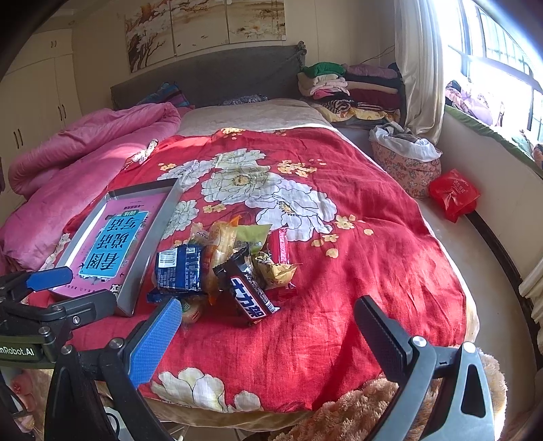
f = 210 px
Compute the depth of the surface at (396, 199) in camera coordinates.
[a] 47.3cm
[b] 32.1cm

[b]

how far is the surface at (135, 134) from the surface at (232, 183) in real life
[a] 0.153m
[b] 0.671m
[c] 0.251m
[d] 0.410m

[b]

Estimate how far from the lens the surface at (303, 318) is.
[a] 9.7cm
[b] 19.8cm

[b]

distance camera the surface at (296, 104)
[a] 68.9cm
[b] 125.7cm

[b]

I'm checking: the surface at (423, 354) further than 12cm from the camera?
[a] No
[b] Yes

[a]

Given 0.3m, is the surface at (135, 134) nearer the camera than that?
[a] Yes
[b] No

[b]

